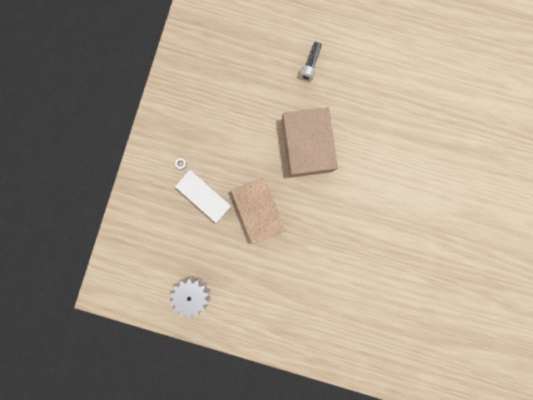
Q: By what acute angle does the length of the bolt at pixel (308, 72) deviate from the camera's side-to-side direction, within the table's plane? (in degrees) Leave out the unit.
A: 70
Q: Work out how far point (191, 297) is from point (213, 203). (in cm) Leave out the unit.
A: 12
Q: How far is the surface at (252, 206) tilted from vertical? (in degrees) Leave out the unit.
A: 90
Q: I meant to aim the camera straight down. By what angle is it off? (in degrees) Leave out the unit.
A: 3
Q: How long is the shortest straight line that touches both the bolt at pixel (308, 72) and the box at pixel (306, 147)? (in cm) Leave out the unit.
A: 4
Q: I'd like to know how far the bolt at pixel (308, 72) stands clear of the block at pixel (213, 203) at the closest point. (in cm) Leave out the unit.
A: 18
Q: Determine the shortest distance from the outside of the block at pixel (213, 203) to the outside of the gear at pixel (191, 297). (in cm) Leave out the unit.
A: 7
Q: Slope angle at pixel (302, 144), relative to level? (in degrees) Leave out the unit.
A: 0
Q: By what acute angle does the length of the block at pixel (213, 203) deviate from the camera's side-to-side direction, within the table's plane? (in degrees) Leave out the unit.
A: 41
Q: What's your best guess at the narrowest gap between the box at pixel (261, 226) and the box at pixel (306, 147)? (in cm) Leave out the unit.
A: 3
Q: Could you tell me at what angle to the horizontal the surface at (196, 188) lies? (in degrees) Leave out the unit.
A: 0
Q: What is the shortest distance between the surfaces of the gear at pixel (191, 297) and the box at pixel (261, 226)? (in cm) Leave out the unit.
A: 8
